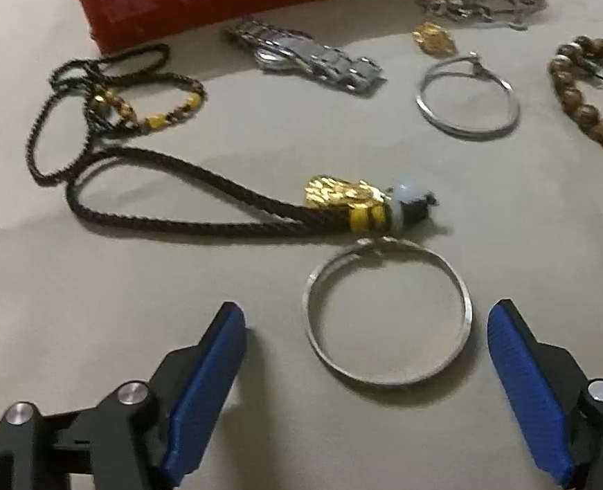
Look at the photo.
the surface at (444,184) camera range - 144 millimeters
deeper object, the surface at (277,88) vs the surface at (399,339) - the surface at (277,88)
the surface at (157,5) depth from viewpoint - 199 millimeters
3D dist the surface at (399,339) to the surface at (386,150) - 73 millimeters
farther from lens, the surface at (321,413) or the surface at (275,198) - the surface at (275,198)
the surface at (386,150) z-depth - 155 millimeters
